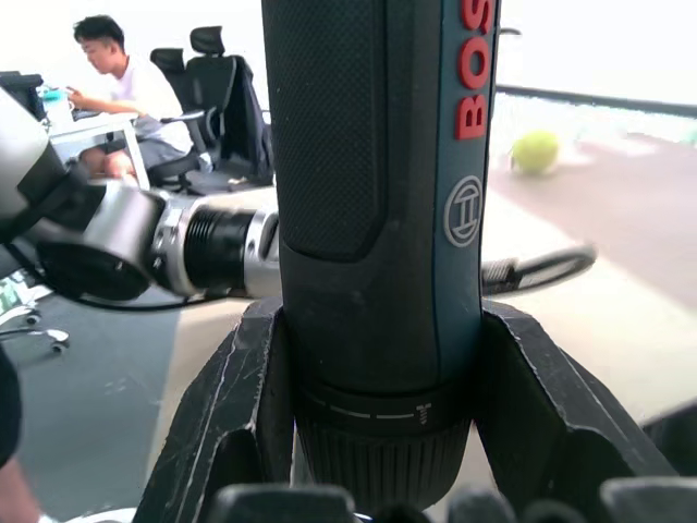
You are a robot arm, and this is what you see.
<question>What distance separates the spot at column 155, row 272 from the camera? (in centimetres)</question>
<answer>Roughly 27.0 cm from the viewpoint.</answer>
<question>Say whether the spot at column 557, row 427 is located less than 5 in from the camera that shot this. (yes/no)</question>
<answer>yes</answer>
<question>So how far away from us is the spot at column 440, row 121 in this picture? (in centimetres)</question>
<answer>6.1 cm or so.</answer>
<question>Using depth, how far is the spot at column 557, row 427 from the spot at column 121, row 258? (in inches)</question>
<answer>Somewhere around 10.2 in.</answer>
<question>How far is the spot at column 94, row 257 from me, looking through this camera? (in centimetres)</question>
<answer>I'd say 25.1 cm.</answer>
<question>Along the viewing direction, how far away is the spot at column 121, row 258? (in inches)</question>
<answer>10.0 in or so.</answer>
